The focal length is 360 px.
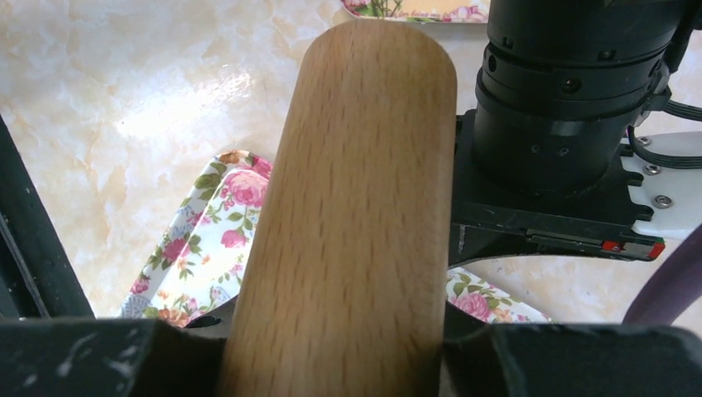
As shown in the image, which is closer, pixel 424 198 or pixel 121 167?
pixel 424 198

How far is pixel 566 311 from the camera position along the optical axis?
26.5 cm

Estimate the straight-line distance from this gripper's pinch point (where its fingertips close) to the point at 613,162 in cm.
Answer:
12.5

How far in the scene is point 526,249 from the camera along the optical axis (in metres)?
0.186

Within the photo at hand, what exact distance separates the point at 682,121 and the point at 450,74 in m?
0.304

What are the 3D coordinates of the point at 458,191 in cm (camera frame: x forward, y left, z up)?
(15.6, -4.6, 0.4)

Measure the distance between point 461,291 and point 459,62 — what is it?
17.0 cm

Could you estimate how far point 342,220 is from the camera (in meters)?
0.071

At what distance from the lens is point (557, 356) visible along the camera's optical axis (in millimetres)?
32

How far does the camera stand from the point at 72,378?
0.030 metres

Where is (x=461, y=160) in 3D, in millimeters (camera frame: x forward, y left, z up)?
(169, -52, 19)

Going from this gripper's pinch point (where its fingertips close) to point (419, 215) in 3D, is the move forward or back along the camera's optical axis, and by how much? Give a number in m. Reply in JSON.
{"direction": "back", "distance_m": 0.072}

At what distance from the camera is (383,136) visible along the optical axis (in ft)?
0.267

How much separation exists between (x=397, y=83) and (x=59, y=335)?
0.081 m

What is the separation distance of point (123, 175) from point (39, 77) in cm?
8.6

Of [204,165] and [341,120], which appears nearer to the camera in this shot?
[341,120]

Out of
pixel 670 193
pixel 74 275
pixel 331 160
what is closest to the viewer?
pixel 331 160

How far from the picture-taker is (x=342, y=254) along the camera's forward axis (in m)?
0.067

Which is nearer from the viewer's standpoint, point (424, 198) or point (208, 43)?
point (424, 198)

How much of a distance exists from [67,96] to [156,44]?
0.224 ft

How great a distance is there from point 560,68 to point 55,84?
0.295 meters

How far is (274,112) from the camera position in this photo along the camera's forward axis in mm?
252

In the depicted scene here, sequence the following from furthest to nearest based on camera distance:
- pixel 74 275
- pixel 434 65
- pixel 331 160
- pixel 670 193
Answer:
pixel 74 275 → pixel 670 193 → pixel 434 65 → pixel 331 160

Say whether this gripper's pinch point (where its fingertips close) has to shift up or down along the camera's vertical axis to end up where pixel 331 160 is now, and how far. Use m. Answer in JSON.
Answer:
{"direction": "up", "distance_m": 0.029}

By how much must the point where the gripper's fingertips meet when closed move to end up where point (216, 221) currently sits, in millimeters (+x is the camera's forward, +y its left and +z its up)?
(93, 87, 7)

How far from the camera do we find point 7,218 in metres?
0.239

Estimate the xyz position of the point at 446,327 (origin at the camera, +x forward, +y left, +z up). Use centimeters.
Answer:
(7.0, -1.9, -2.5)
